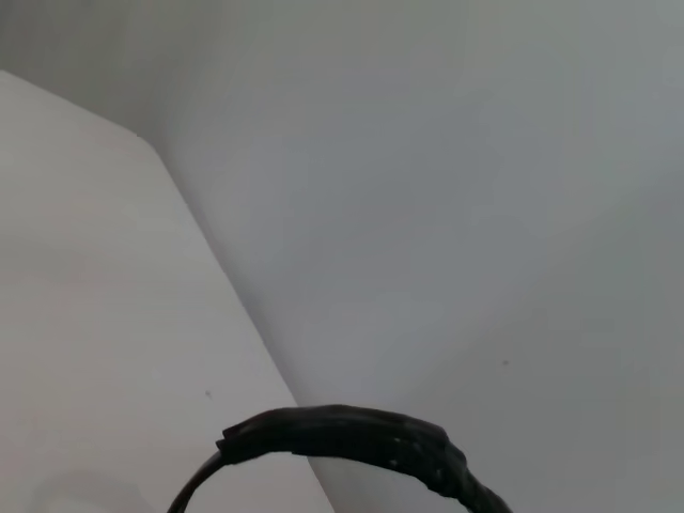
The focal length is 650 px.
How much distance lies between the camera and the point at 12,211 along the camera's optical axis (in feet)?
1.527

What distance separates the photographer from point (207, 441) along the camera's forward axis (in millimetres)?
422

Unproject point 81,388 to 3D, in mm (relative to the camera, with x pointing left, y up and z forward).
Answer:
(155, -76, 378)

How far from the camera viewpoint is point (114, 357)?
0.421 m

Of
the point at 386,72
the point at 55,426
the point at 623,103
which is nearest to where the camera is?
the point at 55,426

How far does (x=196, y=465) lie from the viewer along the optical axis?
1.300 ft

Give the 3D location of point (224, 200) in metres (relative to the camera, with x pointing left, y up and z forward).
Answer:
(0.132, 0.061, 0.687)

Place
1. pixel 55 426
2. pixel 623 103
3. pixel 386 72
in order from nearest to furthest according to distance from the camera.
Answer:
pixel 55 426, pixel 623 103, pixel 386 72

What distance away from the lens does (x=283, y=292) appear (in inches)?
23.76

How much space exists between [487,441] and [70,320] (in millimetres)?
291

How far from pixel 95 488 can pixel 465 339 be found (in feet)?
0.879

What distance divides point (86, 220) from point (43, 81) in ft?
2.031

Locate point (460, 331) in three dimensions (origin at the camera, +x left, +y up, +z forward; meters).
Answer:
(-0.083, -0.055, 0.485)

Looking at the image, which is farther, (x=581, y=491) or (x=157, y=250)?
(x=157, y=250)

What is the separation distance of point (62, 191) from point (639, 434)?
465 millimetres

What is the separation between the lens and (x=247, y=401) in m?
0.494

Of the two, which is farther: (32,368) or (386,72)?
(386,72)

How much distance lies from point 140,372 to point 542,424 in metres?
0.268

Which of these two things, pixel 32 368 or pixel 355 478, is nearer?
pixel 32 368

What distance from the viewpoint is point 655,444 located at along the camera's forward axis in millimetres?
391

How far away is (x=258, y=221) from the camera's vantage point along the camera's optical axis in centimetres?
64.9

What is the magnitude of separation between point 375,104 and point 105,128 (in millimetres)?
312

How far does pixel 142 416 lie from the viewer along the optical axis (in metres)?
0.397
